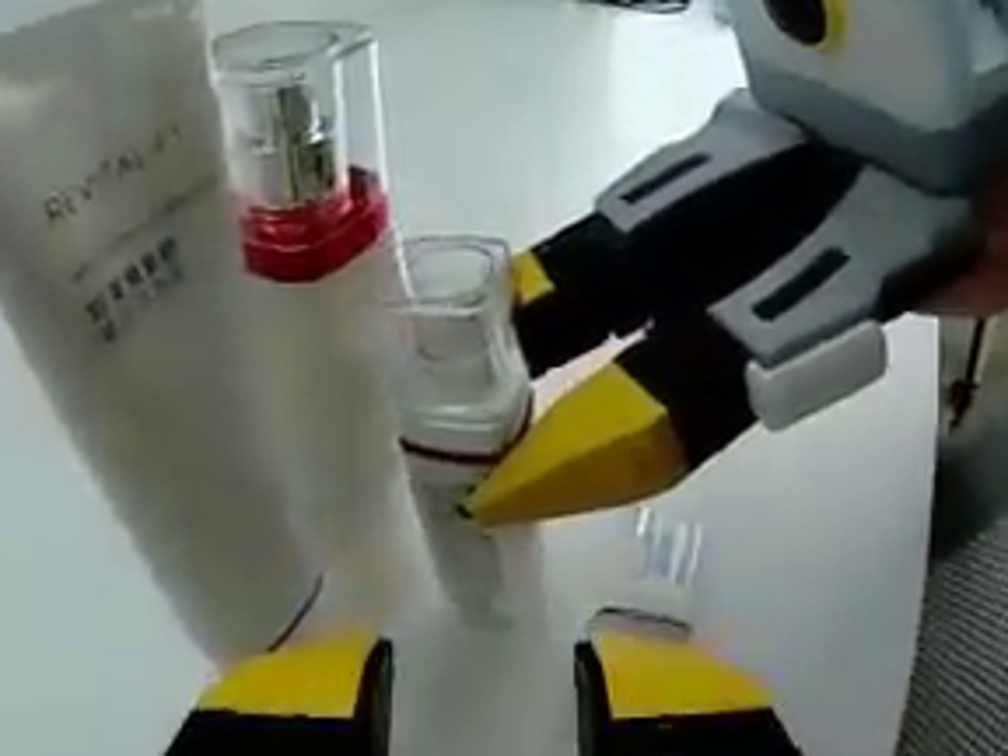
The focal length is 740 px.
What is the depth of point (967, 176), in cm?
13.7
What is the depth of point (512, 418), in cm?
16.0
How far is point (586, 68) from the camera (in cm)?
68.6
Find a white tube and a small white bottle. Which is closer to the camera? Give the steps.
White tube: at (71, 141), depth: about 10.0 cm
Small white bottle: at (460, 379), depth: about 15.6 cm
Depths: 10.0 < 15.6
Answer: white tube
